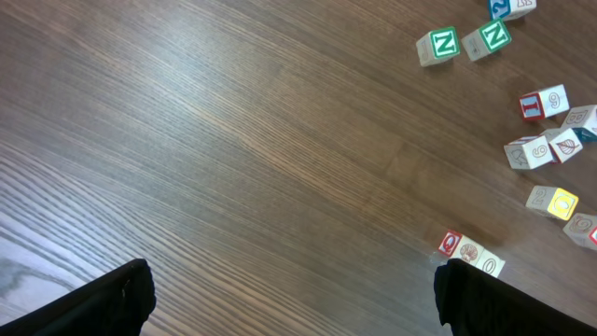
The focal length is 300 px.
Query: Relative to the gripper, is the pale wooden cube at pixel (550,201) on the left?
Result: No.
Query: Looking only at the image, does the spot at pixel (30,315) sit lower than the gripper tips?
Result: Yes.
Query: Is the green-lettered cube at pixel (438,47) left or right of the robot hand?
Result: Right, as far as I can tell.
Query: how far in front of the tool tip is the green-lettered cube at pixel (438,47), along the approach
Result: Estimated 275 millimeters.
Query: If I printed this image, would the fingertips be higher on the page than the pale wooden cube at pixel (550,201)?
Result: No.
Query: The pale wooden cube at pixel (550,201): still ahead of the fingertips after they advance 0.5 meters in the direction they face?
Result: No.
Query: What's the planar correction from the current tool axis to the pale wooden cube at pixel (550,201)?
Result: Aligning the claw with the pale wooden cube at pixel (550,201) in the gripper frame takes 285 millimeters right and 110 millimeters down.
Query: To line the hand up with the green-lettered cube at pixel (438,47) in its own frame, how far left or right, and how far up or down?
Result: The gripper should go 150 millimeters right and 47 millimeters up.
